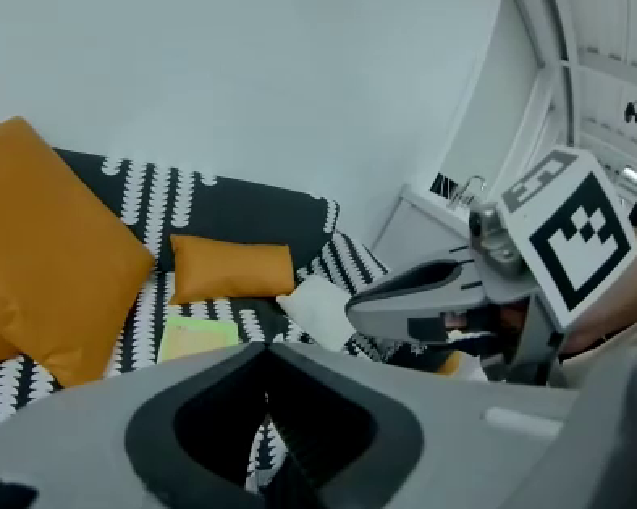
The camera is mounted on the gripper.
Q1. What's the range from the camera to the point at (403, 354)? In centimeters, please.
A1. 65.7cm

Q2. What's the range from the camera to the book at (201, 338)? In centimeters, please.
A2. 48.1cm

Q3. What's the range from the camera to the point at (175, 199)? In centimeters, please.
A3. 58.4cm

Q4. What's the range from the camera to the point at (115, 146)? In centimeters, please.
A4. 46.0cm

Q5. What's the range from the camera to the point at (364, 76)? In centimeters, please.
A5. 73.2cm

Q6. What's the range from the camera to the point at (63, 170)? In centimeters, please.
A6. 34.4cm

